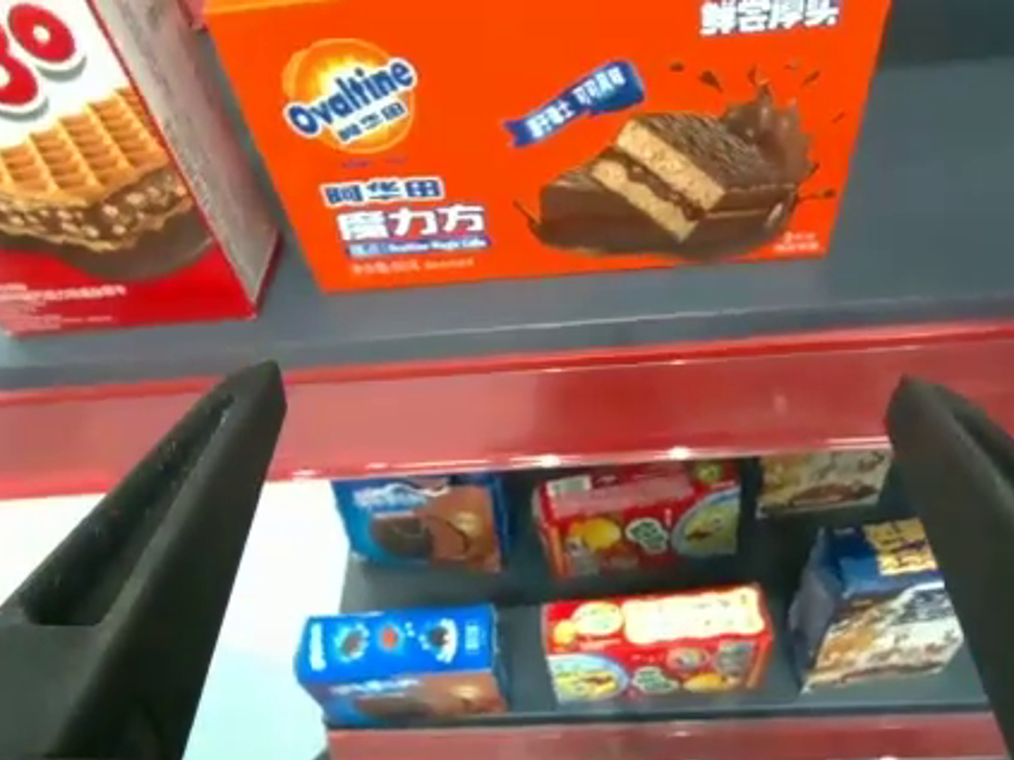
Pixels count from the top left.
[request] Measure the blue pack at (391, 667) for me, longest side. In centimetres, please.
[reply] 13.4 cm
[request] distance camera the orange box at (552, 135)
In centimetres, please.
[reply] 21.4 cm
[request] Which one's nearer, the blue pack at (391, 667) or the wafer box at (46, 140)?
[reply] the wafer box
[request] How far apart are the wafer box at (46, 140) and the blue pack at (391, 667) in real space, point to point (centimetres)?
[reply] 38.7 cm
